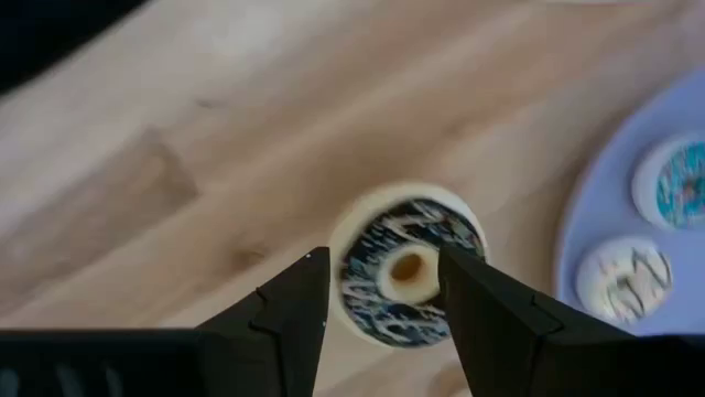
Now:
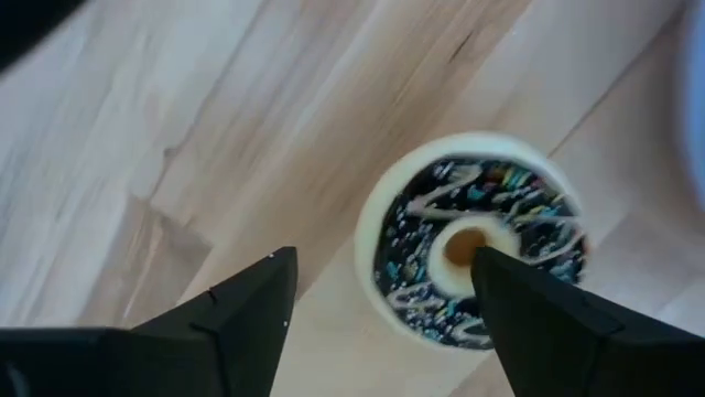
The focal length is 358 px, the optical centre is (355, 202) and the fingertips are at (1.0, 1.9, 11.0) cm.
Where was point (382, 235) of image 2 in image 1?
[361, 236]
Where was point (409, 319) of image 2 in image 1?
[353, 306]
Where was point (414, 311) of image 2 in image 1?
[359, 301]
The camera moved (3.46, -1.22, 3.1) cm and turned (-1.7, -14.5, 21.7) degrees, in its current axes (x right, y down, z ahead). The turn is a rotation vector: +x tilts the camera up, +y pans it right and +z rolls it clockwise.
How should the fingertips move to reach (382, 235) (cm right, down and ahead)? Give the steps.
Match in image 1: (361, 236)
Lens distortion: small
Without the rotation = (361, 236) rotated by (1.7, 14.5, -21.7) degrees = (463, 204)
Disparity in x = 463 − 382 = 81 px
Pixels from centre = 463 − 355 = 108 px
Depth = (focal length × move right − pixels from centre × move ahead) ÷ disparity = (358 × 3.46 − 108 × 3.1) ÷ 81 = (1238.68 − 334.8) ÷ 81 = 903.88 ÷ 81 = 11.2 cm
Right of the camera = (x − centre x) × depth ÷ focal length = (382 − 355) × 11.2 ÷ 358 = 0.8 cm
Down from the camera = (y − centre y) × depth ÷ focal length = (235 − 202) × 11.2 ÷ 358 = 1.0 cm
Offset = (right, down, depth) − fingertips = (0.8, 1.0, 11.2) − (1.0, 1.9, 11.0) = (-0.2, -0.9, 0.2) cm
Between the fingers? maybe
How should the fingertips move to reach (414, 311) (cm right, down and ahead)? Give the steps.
Match in image 1: (359, 301)
Lens distortion: small
Without the rotation = (359, 301) rotated by (1.7, 14.5, -21.7) degrees = (486, 268)
Disparity in x = 486 − 414 = 72 px
Pixels from centre = 486 − 355 = 131 px
Depth = (focal length × move right − pixels from centre × move ahead) ÷ disparity = (358 × 3.46 − 131 × 3.1) ÷ 72 = (1238.68 − 406.1) ÷ 72 = 832.58 ÷ 72 = 11.6 cm
Right of the camera = (x − centre x) × depth ÷ focal length = (414 − 355) × 11.6 ÷ 358 = 1.9 cm
Down from the camera = (y − centre y) × depth ÷ focal length = (311 − 202) × 11.6 ÷ 358 = 3.5 cm
Offset = (right, down, depth) − fingertips = (1.9, 3.5, 11.6) − (1.0, 1.9, 11.0) = (0.9, 1.6, 0.6) cm
Between the fingers? maybe
